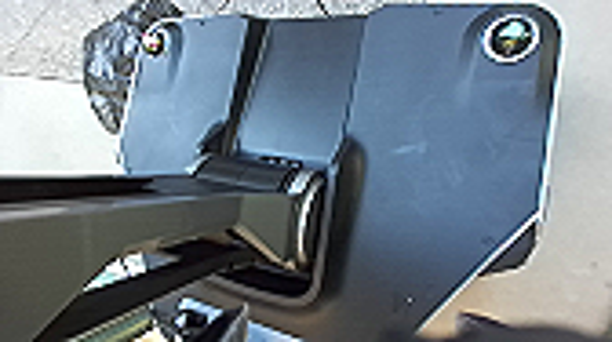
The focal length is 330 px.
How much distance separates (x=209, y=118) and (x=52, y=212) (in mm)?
408

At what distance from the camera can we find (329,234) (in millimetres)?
415

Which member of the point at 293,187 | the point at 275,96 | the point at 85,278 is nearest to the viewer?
the point at 85,278

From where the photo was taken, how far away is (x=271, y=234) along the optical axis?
0.339 m

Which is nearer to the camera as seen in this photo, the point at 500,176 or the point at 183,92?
the point at 500,176

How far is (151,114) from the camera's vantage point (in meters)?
0.580

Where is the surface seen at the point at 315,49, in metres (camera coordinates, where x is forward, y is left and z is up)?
(0.512, -0.016, 0.190)

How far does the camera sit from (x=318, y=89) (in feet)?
1.634

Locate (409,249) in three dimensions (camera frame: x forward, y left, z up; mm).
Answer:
(399, -127, -95)

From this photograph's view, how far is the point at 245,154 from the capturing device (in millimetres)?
523

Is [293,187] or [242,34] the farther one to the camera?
[242,34]

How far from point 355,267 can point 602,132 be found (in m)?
0.513

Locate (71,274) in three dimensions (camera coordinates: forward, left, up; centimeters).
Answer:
(16.2, 11.5, -5.1)

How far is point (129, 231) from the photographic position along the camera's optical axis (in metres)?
0.192

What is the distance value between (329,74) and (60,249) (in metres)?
0.414

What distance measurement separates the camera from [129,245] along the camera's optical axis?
0.633 feet

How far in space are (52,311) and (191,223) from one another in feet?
0.319

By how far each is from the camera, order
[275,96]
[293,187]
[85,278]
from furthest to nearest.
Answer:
[275,96] → [293,187] → [85,278]

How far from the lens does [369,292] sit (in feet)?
1.321

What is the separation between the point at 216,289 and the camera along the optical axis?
46.7 centimetres

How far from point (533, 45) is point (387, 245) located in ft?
0.950

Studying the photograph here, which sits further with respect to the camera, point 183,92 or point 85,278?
point 183,92

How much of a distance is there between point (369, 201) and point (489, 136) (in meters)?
0.162
